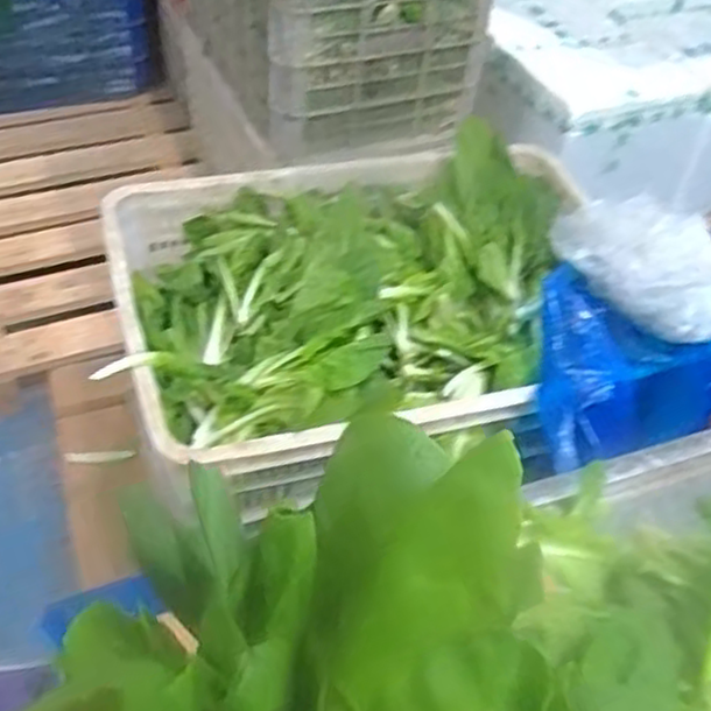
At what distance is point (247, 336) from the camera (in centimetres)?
90.2

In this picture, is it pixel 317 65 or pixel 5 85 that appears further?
pixel 5 85

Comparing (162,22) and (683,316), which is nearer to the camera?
(683,316)

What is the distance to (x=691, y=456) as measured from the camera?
25.16 inches

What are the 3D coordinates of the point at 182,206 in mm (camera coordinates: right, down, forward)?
(-213, -183, 1027)

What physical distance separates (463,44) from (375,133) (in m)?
0.218

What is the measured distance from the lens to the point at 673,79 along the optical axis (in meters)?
1.648

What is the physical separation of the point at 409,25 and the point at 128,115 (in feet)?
3.097

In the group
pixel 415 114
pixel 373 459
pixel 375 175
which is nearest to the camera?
pixel 373 459

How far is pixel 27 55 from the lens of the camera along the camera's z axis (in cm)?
190.5

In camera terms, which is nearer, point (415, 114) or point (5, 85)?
point (415, 114)

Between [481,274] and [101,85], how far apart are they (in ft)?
4.608

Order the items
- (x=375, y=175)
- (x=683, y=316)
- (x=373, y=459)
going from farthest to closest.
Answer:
(x=375, y=175)
(x=683, y=316)
(x=373, y=459)

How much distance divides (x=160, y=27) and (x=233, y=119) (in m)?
0.493

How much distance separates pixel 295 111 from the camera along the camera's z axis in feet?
4.569

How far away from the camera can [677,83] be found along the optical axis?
1.642 m

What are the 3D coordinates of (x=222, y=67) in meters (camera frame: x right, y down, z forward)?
(-0.254, -0.551, 1.584)

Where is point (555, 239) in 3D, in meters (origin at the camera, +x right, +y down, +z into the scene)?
(0.227, -0.132, 0.939)

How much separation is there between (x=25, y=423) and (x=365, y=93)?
2.733 ft

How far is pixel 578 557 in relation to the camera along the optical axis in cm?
57.1

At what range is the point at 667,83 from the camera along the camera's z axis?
1640 mm

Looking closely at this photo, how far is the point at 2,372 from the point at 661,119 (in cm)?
134.3

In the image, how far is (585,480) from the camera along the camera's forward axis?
617 millimetres
